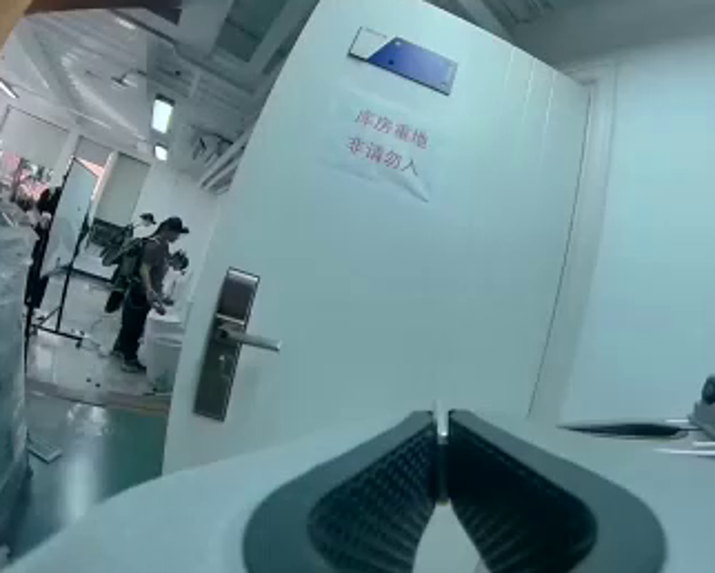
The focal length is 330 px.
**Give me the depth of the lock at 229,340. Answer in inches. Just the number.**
29.0

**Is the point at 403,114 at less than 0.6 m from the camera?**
No

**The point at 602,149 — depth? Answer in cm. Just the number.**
76.7

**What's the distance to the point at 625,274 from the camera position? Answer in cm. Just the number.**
68.0

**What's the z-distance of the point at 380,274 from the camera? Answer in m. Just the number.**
0.775

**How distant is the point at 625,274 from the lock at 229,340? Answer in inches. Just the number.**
37.9

